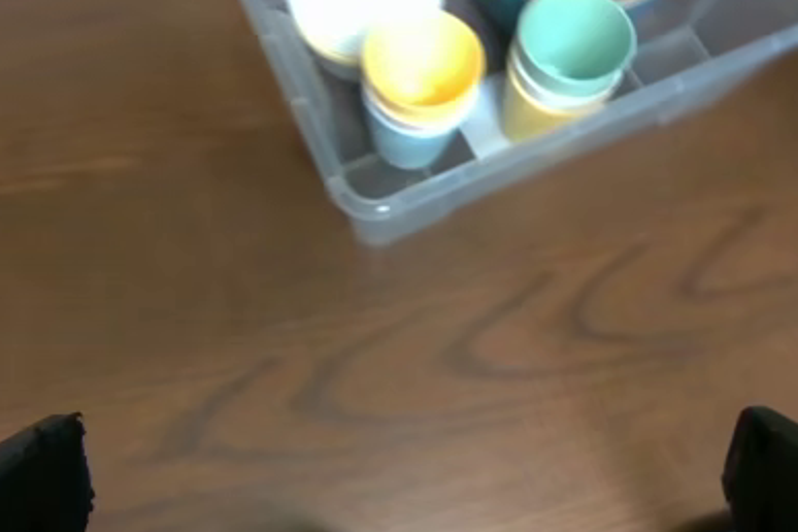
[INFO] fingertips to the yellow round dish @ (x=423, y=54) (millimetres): 380
